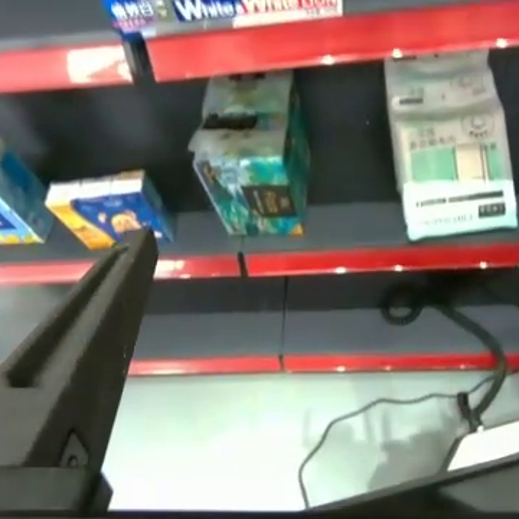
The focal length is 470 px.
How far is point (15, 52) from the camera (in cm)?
46.7
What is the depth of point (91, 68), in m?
0.474
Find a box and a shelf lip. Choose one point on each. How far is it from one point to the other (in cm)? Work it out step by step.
Box: pixel (107, 206), depth ≈ 72.2 cm
Shelf lip: pixel (511, 22), depth ≈ 41.8 cm
Offset in the image plane ≈ 51.1 cm
Depth offset = 72.2 - 41.8 = 30.4 cm
Total distance = √(offset in the image plane² + depth offset²) = √(51.1² + 30.4²) = 59.5 cm
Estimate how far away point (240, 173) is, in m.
0.666
